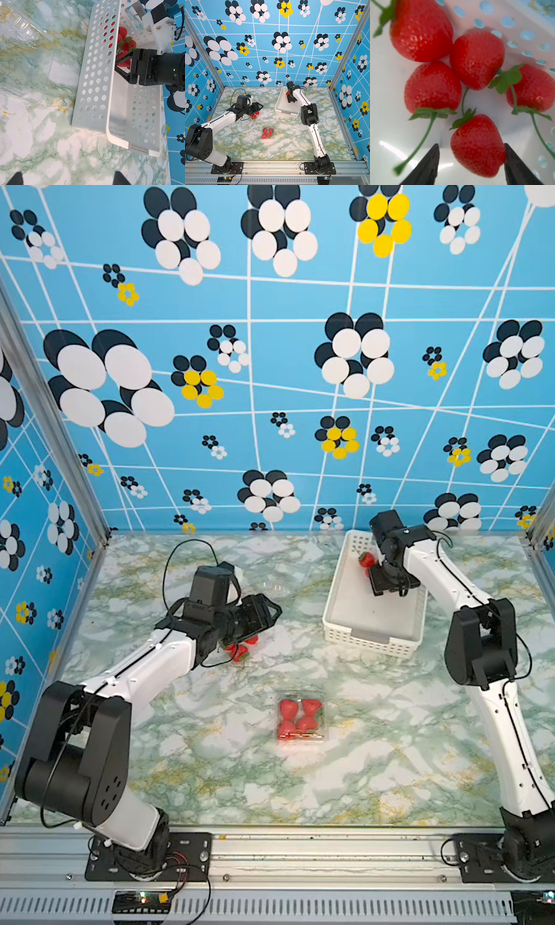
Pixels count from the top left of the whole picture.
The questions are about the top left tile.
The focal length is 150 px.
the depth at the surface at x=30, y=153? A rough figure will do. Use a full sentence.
The surface at x=30, y=153 has a depth from the camera of 0.20 meters.
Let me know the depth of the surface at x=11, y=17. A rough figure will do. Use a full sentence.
The camera's distance to the surface at x=11, y=17 comes out to 0.20 meters.
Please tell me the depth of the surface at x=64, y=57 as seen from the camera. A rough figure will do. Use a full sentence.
The z-distance from the camera to the surface at x=64, y=57 is 0.27 meters.
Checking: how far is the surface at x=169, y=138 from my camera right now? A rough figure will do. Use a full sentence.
Measured from the camera, the surface at x=169, y=138 is 0.74 meters away.
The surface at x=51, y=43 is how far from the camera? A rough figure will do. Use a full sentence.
The surface at x=51, y=43 sits 0.25 meters from the camera.
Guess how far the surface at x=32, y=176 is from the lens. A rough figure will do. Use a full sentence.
The depth at the surface at x=32, y=176 is 0.20 meters.
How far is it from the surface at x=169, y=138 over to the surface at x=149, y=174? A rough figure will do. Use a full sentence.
The straight-line distance between the surface at x=169, y=138 and the surface at x=149, y=174 is 0.29 meters.
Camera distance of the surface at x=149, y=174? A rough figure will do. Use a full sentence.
Relative to the camera, the surface at x=149, y=174 sits at a depth of 0.51 meters.
